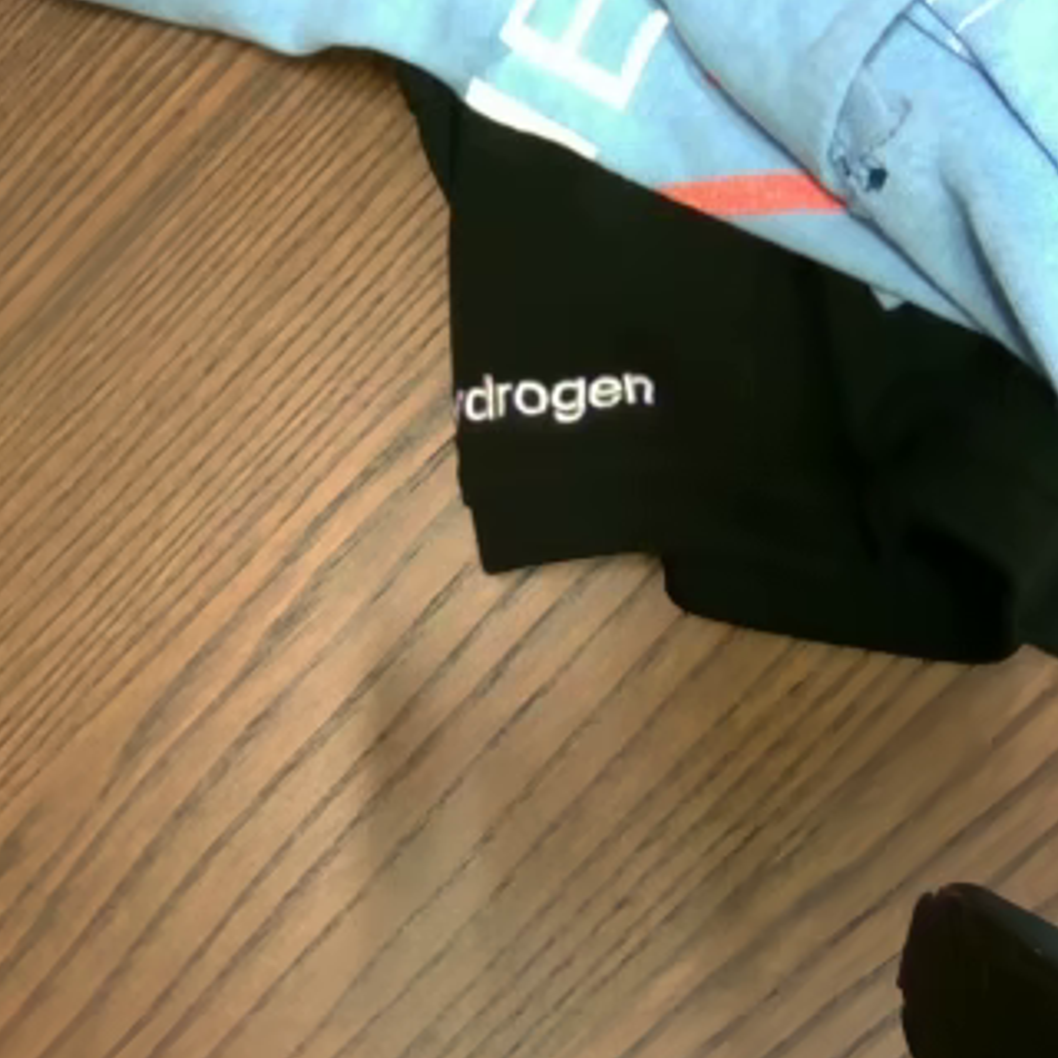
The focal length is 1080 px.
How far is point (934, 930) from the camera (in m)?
0.090
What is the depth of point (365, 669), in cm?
23.8
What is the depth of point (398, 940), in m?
0.234
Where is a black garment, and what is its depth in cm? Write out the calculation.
Location: (735, 421)
Edge pixels: (668, 578), (814, 267)
Apparent size = sqrt((814 - 668)^2 + (578 - 267)^2) = 344 px
Real size ≈ 6.8 cm
Depth = focal length * real size / apparent size = 1080 * 6.8 / 344 = 21.3 cm
